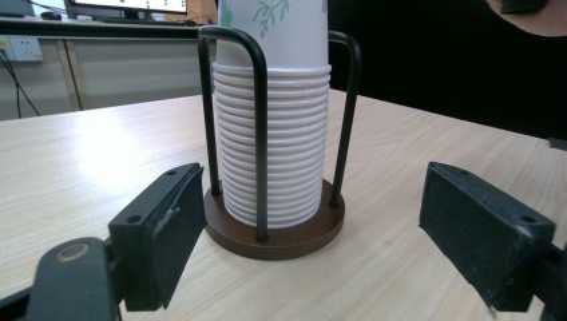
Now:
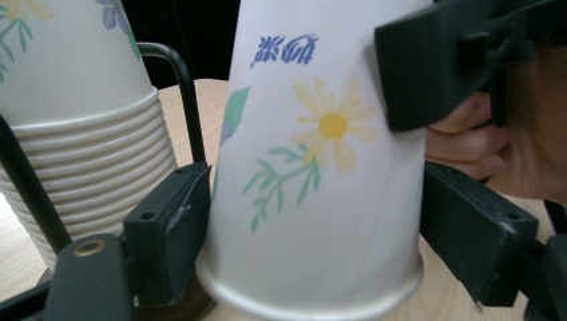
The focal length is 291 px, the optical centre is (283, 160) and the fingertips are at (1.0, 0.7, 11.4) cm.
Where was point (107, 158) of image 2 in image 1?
[301, 102]
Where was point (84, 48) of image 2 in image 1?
[310, 23]
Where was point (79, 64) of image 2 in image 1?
[304, 33]
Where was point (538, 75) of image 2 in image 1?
out of view
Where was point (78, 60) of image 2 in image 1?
[304, 30]
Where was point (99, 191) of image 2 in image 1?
[289, 126]
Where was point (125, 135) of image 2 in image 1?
[314, 89]
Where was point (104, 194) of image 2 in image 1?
[291, 129]
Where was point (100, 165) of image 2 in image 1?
[296, 106]
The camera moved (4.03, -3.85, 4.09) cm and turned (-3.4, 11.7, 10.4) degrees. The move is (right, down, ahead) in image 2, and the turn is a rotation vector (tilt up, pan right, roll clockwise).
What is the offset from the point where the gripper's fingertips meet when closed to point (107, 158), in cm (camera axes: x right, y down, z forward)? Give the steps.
Match in image 1: (301, 102)
Lens distortion: small
Corrected for the turn = (301, 102) rotated by (3.4, -11.7, -10.4) degrees = (229, 86)
Parallax in x = 229 - 107 = 122 px
Pixels from centre = 229 - 283 = -54 px
Depth = (focal length * move right - pixels from centre * move ahead) / parallax = (291 * 4.03 - (-54) * 4.09) / 122 = (1172.73 - (-220.86)) / 122 = 1393.59 / 122 = 11.4 cm
Right of the camera = (x - centre x) * depth / focal length = (107 - 283) * 11.4 / 291 = -6.9 cm
Down from the camera = (y - centre y) * depth / focal length = (158 - 160) * 11.4 / 291 = -0.1 cm
Offset = (right, down, depth) - fingertips = (-6.9, -0.1, 11.4) - (1.0, 0.7, 11.4) = (-7.9, -0.8, 0.0) cm
Between the fingers? no
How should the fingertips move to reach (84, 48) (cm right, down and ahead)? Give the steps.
Match in image 1: (310, 23)
Lens distortion: small
Corrected for the turn = (310, 23) rotated by (3.4, -11.7, -10.4) degrees = (223, 2)
Parallax in x = 223 - 84 = 139 px
Pixels from centre = 223 - 283 = -60 px
Depth = (focal length * move right - pixels from centre * move ahead) / parallax = (291 * 4.03 - (-60) * 4.09) / 139 = (1172.73 - (-245.4)) / 139 = 1418.13 / 139 = 10.2 cm
Right of the camera = (x - centre x) * depth / focal length = (84 - 283) * 10.2 / 291 = -7.0 cm
Down from the camera = (y - centre y) * depth / focal length = (48 - 160) * 10.2 / 291 = -3.9 cm
Offset = (right, down, depth) - fingertips = (-7.0, -3.9, 10.2) - (1.0, 0.7, 11.4) = (-8.0, -4.6, -1.2) cm
Between the fingers? no
